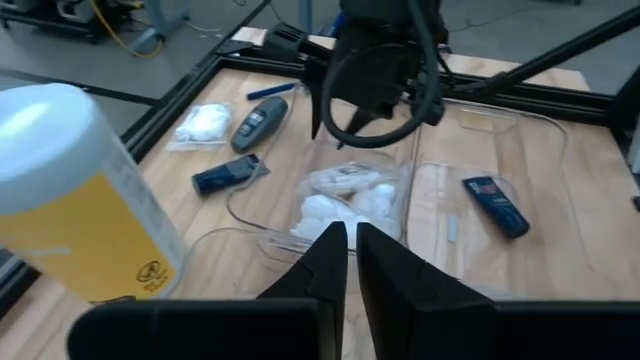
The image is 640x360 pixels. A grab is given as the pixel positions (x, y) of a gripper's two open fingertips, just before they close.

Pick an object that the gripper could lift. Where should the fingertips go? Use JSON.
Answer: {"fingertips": [[468, 209], [519, 207]]}

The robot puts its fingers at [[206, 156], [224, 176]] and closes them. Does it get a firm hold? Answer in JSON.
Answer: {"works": false, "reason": "finger_hits_object"}

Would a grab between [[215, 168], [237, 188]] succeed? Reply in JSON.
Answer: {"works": true}

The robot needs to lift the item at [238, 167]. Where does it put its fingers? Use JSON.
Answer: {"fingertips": [[221, 158], [248, 190]]}

